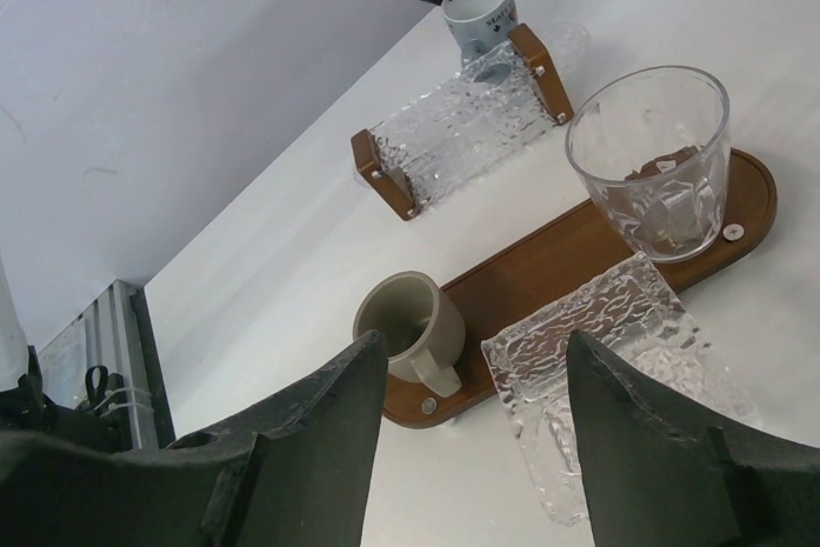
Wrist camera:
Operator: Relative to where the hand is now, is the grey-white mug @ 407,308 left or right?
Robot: Easy: left.
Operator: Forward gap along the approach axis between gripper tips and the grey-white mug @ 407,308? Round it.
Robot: Approximately 0.13 m.
